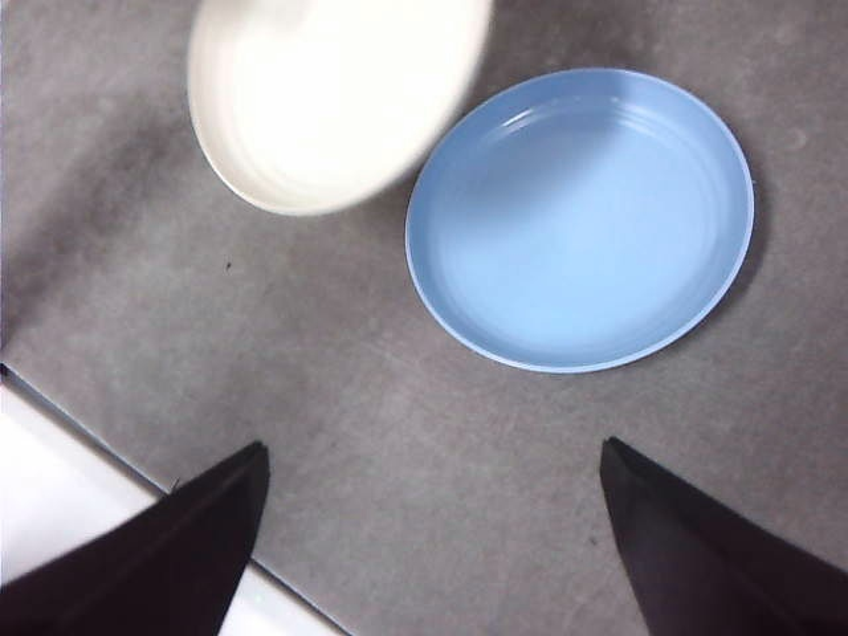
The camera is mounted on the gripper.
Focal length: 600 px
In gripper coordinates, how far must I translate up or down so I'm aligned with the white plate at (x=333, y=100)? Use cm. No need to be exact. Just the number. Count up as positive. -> 6
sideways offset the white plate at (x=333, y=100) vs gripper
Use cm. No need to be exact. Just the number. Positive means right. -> -6
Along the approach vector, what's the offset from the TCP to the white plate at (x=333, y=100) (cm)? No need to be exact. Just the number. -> 27
